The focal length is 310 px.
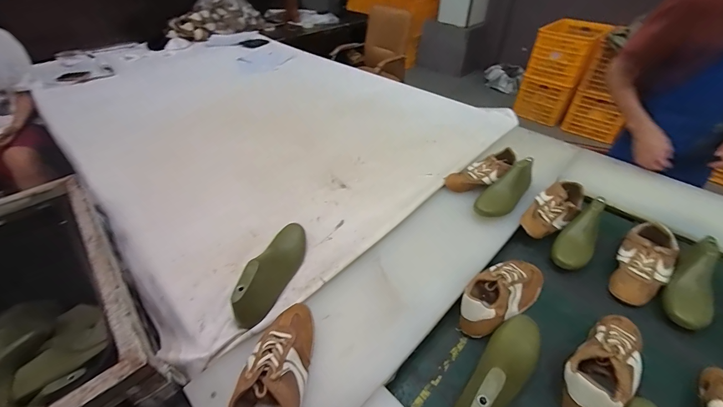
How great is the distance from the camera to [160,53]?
191.8 cm

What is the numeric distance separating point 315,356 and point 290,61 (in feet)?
5.66

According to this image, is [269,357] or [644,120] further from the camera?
[644,120]

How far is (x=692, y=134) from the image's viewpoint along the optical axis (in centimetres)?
98.9

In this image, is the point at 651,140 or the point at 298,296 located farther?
the point at 651,140

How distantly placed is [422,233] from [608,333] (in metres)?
0.41

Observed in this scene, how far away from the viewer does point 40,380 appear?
2.479 ft

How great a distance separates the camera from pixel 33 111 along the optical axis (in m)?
1.45

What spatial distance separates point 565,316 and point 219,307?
75.3 cm

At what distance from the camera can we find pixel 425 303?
0.65m

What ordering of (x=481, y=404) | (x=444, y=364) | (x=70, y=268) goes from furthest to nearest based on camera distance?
(x=70, y=268), (x=444, y=364), (x=481, y=404)

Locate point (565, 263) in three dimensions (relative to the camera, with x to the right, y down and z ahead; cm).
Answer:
(50.1, 14.6, 76.8)

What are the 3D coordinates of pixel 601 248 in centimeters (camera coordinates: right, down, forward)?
(63.9, 11.9, 83.3)

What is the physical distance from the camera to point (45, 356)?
31.05 inches

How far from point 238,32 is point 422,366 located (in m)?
2.37

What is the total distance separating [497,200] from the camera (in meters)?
0.85

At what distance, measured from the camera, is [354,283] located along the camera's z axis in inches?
27.45

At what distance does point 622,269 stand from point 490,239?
30.7 centimetres

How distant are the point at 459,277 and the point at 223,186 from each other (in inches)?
29.21

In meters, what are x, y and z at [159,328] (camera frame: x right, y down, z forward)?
(-0.433, 0.268, 0.669)

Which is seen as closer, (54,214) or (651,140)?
(54,214)

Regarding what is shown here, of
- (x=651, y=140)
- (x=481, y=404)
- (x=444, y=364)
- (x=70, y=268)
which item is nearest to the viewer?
(x=481, y=404)

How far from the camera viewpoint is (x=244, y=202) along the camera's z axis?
93.4cm
